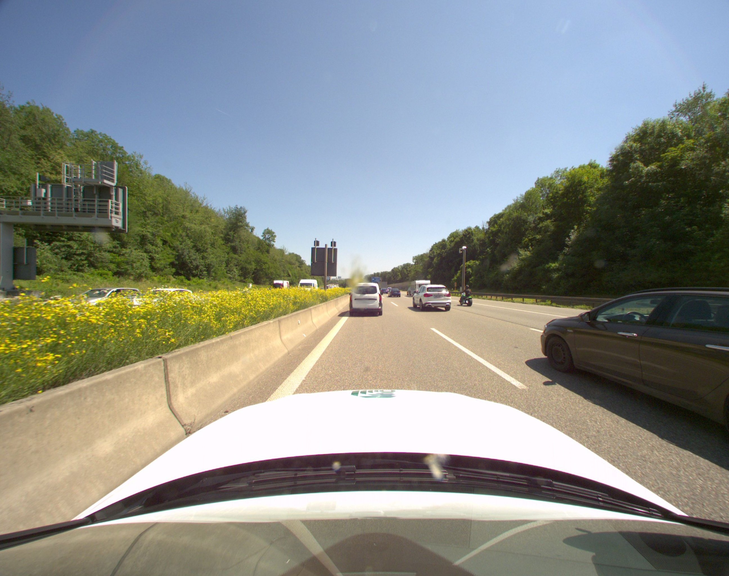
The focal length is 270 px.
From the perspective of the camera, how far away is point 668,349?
306 cm

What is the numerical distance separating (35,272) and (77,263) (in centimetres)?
1127

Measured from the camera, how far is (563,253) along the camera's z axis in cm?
3353

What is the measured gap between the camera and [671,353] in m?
2.98

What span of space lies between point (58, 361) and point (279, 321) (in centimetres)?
439

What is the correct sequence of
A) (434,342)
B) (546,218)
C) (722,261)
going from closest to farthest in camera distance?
(434,342) → (722,261) → (546,218)

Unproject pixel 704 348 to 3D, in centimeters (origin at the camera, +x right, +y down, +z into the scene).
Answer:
(333, 61, 271)

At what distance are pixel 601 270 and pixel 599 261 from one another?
7.56ft

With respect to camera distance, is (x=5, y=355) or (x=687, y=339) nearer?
(x=5, y=355)

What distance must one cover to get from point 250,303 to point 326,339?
270cm

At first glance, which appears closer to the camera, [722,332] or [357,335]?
[722,332]

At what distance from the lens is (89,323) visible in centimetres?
229

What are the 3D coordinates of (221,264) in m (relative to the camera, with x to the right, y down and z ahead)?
(-34.76, -5.00, 63.82)

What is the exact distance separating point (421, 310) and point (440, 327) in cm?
773

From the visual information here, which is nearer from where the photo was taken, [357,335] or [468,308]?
[357,335]

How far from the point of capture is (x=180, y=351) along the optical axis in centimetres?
305

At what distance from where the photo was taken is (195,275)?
177 feet

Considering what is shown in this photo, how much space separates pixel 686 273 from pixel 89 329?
29.8 metres

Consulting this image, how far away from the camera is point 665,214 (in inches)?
782

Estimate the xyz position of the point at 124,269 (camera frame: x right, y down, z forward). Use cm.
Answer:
(-3119, -217, 3476)

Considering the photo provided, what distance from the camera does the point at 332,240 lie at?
62.6 ft

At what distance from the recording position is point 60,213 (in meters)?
19.3

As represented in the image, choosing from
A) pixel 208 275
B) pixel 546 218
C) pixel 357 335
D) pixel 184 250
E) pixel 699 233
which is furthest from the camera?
pixel 208 275
